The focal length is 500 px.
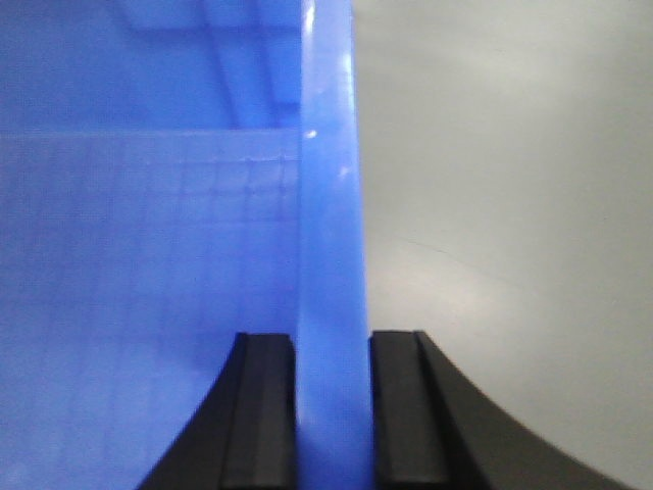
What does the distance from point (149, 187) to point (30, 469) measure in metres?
0.159

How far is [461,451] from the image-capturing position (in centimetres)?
7.4

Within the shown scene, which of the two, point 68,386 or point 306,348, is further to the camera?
point 68,386

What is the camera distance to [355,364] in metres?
0.104

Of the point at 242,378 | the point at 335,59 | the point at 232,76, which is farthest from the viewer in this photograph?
the point at 232,76

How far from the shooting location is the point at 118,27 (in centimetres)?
25.3

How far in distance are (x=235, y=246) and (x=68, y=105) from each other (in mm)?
120

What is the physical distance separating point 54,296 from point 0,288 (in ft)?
0.104

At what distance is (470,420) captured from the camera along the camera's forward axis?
80mm

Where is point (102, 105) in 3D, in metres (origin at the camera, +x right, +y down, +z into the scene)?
(-0.123, -0.069, 0.278)

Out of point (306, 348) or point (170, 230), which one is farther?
point (170, 230)

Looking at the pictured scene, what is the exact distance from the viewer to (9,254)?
287mm

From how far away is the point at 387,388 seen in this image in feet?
0.320

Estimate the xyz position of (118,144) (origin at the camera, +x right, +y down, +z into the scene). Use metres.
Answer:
(-0.125, -0.053, 0.306)

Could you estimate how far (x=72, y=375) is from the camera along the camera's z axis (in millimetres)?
261

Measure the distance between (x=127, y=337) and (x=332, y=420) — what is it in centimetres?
19.9

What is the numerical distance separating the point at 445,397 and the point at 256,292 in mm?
208

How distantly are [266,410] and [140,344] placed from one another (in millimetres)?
195

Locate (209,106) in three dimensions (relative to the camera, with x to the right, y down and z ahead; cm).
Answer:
(-6.4, -6.9, 27.8)

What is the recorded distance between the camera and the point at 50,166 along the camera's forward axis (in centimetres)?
31.7

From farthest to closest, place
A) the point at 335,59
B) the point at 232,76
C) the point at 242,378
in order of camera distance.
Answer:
the point at 232,76, the point at 335,59, the point at 242,378

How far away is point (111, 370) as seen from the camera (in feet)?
0.847

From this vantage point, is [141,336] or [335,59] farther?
[141,336]
